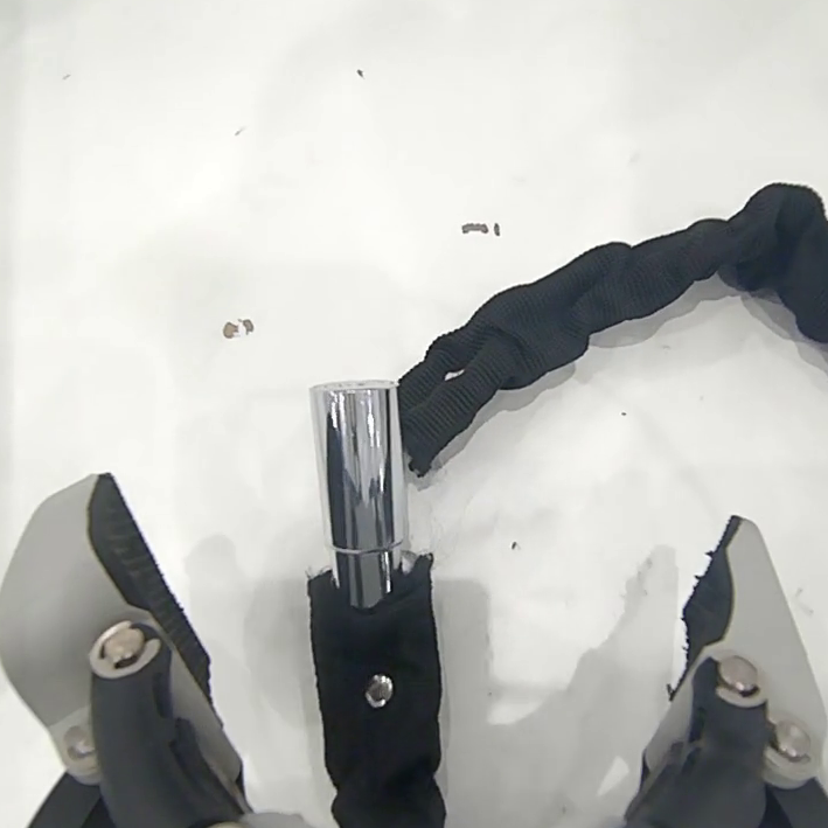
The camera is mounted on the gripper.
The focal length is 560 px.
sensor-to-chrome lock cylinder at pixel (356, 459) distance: 11.3 cm
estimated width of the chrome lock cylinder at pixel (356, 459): 1.7 cm
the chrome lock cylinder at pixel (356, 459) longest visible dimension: 4.7 cm
